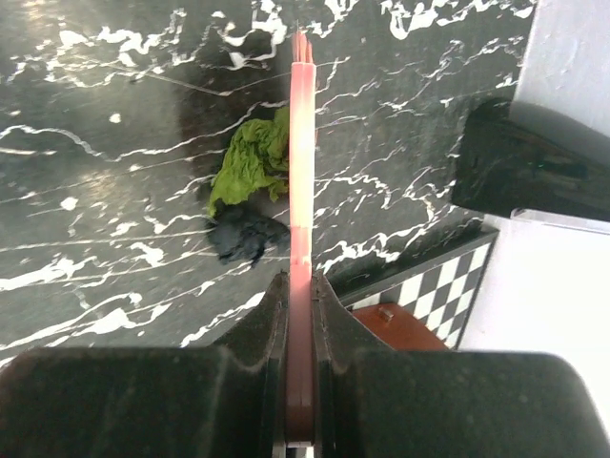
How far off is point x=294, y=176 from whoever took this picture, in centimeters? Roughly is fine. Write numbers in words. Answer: Fourteen centimetres.
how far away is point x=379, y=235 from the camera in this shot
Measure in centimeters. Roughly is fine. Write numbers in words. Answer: Thirty-seven centimetres.
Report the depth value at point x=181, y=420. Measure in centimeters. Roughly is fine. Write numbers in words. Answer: Three centimetres.
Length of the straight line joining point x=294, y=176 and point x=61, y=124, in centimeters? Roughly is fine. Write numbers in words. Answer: Twelve centimetres.
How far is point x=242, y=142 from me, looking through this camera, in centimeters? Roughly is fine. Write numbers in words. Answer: Twenty-two centimetres.
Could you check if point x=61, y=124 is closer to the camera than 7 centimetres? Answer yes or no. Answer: No.
